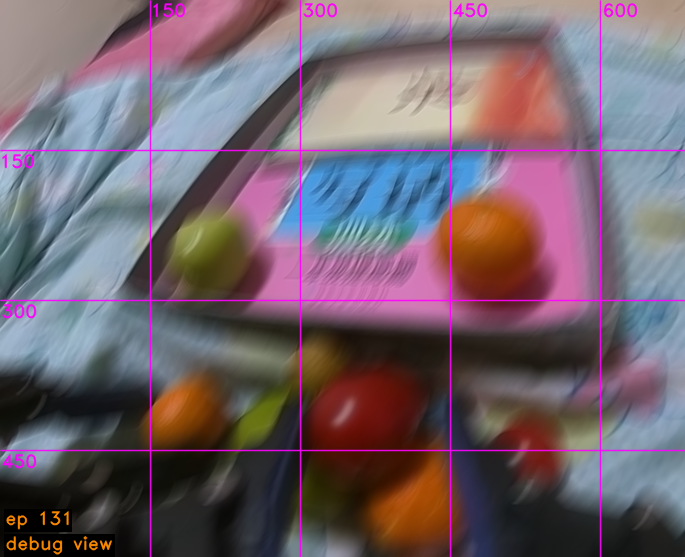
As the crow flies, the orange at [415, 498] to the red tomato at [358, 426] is 0.030 meters.
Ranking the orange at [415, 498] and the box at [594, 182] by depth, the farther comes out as the box.
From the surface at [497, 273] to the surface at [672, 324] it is 0.080 meters.
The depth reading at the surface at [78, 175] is 0.377 meters.
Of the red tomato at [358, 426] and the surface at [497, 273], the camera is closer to the red tomato at [358, 426].
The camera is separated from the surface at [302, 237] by 0.220 meters.
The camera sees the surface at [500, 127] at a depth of 0.219 meters.
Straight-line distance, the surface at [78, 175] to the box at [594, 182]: 0.469 meters.
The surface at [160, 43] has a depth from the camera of 0.542 meters.
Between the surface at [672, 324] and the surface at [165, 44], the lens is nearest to the surface at [672, 324].
